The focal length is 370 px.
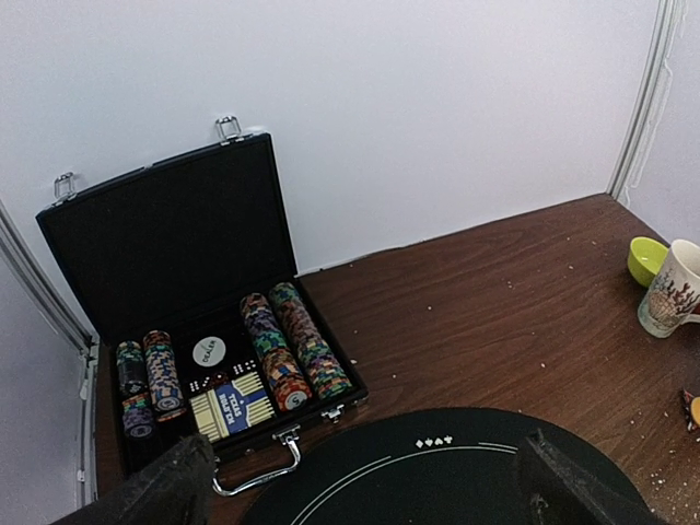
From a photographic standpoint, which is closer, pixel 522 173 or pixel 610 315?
pixel 610 315

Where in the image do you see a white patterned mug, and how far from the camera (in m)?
(669, 287), 0.403 m

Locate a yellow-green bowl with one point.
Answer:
[649, 258]

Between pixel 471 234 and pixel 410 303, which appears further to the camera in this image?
pixel 471 234

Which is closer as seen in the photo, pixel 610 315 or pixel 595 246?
pixel 610 315

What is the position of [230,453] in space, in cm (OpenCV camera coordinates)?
(-13.7, 18.9, 34.0)

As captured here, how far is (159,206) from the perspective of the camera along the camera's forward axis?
38.0cm

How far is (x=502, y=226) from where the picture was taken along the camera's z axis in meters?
0.654

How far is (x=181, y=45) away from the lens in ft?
1.023

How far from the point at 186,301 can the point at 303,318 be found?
0.539 feet

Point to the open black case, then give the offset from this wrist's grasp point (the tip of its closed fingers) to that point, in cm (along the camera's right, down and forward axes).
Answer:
(165, 241), offset (-23.8, -9.1, 31.1)

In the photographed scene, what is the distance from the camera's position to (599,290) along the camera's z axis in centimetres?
53.1

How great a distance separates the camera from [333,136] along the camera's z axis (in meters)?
0.454

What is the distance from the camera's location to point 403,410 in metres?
0.403

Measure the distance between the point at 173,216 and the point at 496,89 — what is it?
19.34 inches

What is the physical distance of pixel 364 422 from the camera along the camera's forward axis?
394mm

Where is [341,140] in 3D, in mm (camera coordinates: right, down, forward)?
(-25, -174, 463)

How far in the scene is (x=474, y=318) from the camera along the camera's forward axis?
0.498 m

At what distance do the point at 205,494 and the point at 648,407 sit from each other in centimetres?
53.4

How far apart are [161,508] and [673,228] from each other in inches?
39.33
